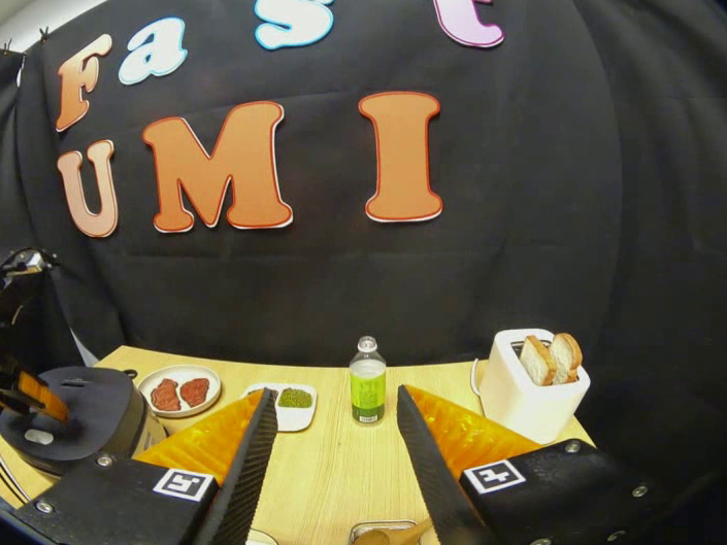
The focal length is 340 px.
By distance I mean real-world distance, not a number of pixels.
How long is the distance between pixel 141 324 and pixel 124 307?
81 millimetres

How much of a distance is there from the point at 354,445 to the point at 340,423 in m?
0.066

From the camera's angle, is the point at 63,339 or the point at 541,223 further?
the point at 63,339

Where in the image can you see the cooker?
(83, 409)

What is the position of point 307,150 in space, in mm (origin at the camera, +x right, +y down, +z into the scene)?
(-113, -288, 640)

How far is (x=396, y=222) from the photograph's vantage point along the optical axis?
688 millimetres

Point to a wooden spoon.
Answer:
(386, 542)

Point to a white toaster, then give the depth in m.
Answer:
(525, 388), 0.402 m

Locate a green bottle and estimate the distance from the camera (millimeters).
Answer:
[367,382], 506 millimeters

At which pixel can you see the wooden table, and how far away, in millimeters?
[325,474], 432 millimeters

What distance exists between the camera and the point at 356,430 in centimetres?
54.0

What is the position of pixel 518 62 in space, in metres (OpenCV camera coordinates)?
(0.386, -0.539, 0.560)

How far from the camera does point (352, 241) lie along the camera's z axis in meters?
0.704

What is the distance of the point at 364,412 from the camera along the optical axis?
20.83 inches

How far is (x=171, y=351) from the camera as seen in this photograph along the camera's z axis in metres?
0.836

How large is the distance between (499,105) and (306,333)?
0.751 metres

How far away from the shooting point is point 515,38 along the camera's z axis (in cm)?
53.9

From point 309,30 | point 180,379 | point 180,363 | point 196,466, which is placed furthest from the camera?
point 180,363

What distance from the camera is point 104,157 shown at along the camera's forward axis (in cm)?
63.0

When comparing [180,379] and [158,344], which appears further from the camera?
[158,344]

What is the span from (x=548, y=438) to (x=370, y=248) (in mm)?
552

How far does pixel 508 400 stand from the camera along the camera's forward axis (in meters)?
0.436
